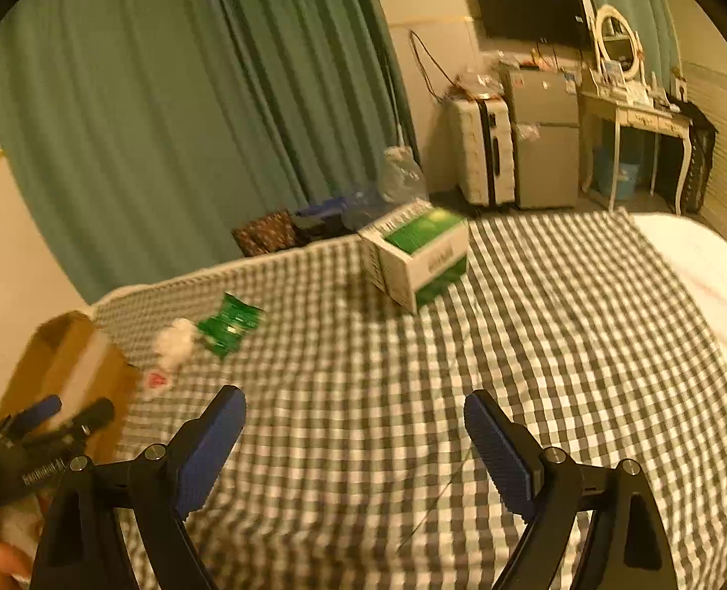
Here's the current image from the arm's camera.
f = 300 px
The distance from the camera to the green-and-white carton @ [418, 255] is 0.269 m.
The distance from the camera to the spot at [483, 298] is 0.302 m.
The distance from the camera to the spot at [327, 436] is 0.241 m.
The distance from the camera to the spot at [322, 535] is 0.175 m.
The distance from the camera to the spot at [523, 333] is 0.255 m.
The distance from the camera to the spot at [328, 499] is 0.199 m.
